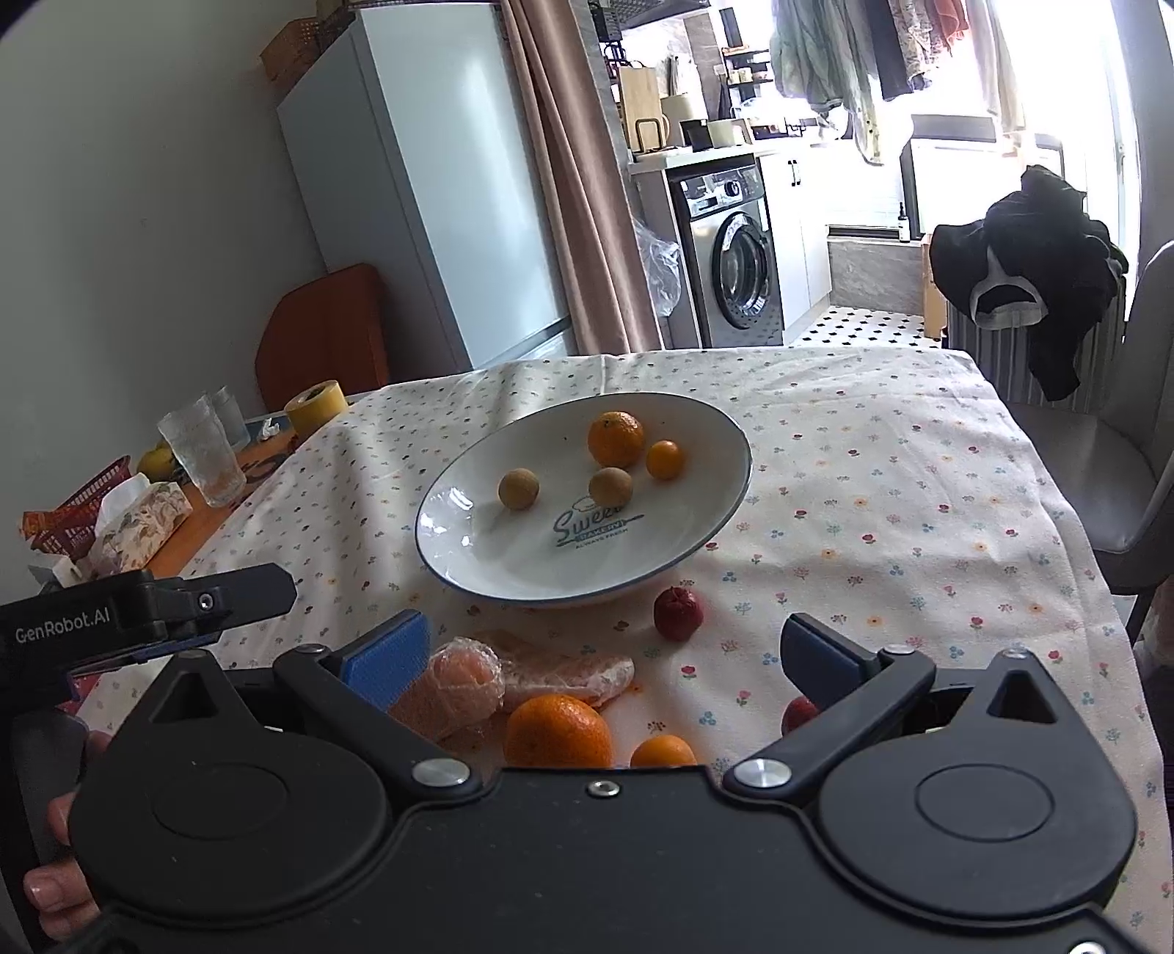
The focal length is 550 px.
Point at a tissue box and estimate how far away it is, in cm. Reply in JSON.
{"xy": [139, 525], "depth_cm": 45.7}
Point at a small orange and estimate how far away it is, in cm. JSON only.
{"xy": [662, 753], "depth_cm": 18.4}
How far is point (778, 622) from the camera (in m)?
0.245
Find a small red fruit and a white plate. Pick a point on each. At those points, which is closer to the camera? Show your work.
Small red fruit: pixel (679, 613), depth: about 24.7 cm
White plate: pixel (498, 547), depth: about 33.5 cm
Comparison: 24.7 < 33.5
Answer: small red fruit
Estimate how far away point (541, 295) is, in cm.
123.5
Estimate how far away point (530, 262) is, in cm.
119.0
